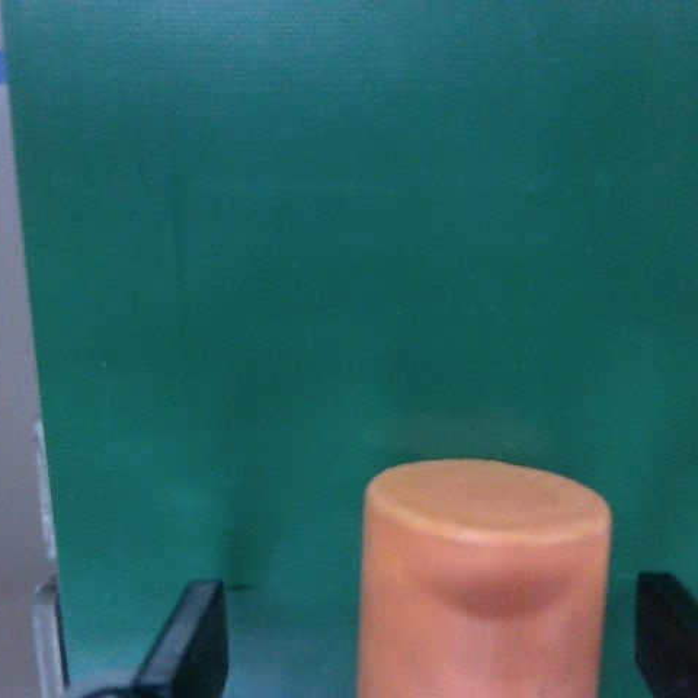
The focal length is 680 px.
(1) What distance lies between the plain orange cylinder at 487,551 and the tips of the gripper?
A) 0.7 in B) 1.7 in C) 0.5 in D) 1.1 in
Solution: B) 1.7 in
